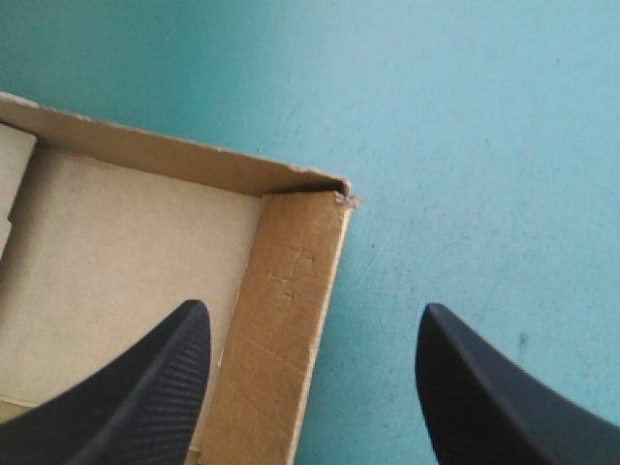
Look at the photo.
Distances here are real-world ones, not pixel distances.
- Could you work out the distance between the spot at 295,55 and the spot at 104,248?
- Approximately 19.9 cm.
- In terms of depth, which comes first from the camera: the spot at 295,55 or the spot at 311,210?
- The spot at 311,210.
- When you look at this picture and think about how far things are from the camera, which would you say is nearer, the spot at 185,61 or the spot at 315,320?
- The spot at 315,320.
- Give the 3D distance separating the spot at 259,73 and the spot at 311,210.
- Approximately 15.0 cm.
